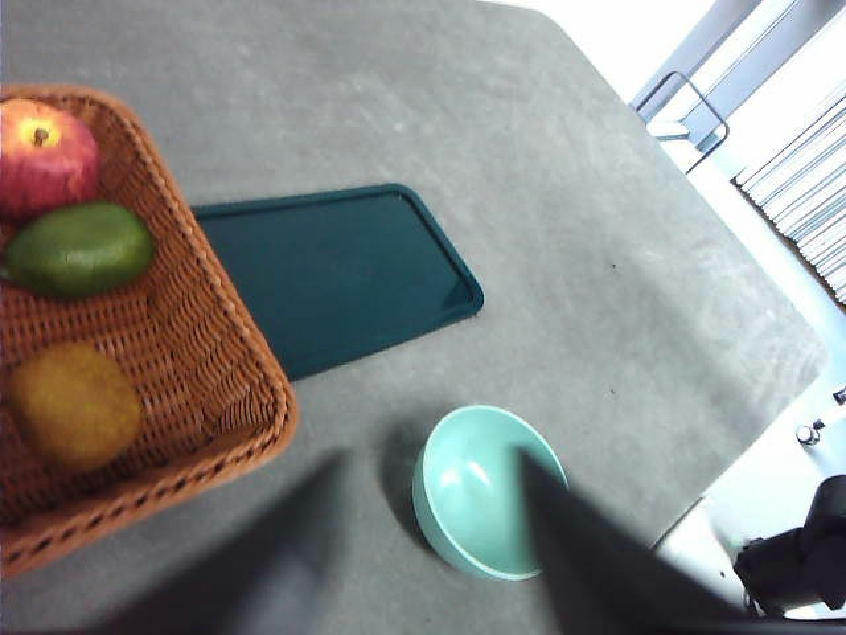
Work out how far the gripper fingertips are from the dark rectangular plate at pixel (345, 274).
0.407 m

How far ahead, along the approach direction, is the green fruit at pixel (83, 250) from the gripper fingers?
0.238 m

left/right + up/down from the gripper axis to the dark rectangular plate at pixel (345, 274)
left: 0.076 m, down: 0.075 m

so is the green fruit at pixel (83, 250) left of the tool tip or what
yes

